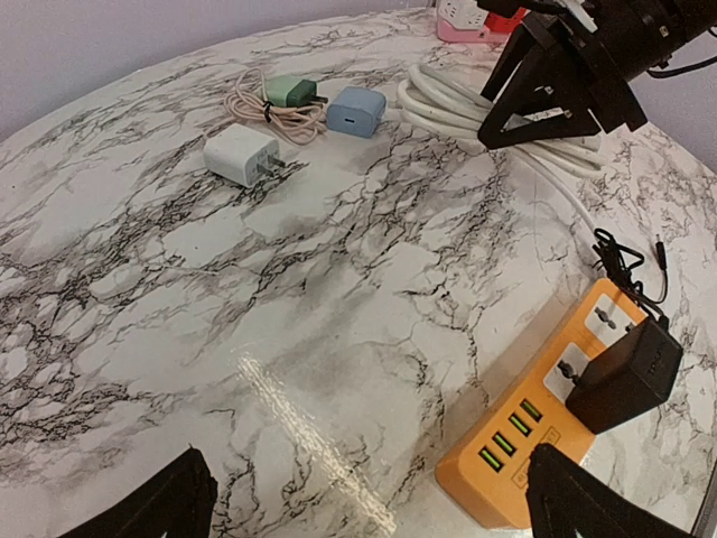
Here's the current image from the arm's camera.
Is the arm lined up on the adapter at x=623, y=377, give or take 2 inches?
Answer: Nope.
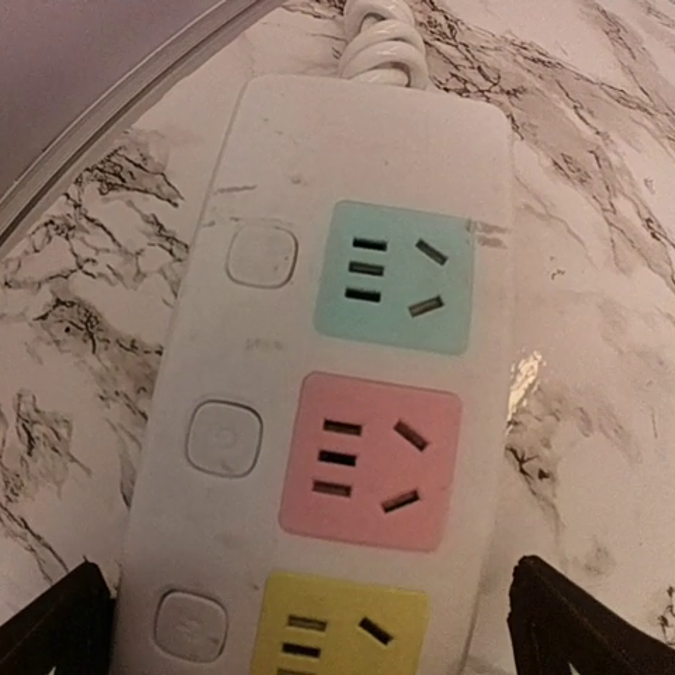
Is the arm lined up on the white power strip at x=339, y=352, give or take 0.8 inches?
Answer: Nope.
